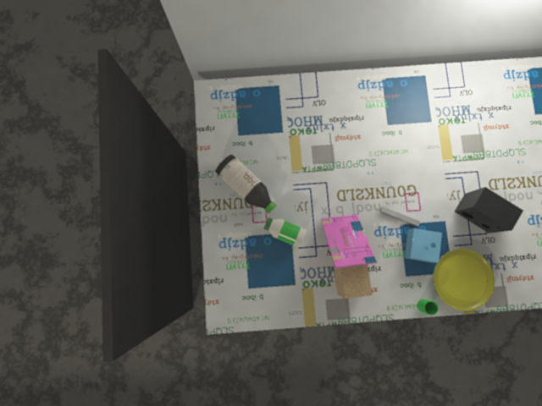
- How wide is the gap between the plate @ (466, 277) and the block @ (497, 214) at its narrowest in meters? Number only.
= 0.061
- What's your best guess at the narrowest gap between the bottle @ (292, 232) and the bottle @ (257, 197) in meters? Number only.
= 0.008
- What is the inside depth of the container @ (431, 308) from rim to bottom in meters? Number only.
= 0.045
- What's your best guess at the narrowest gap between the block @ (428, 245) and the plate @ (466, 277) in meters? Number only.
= 0.007
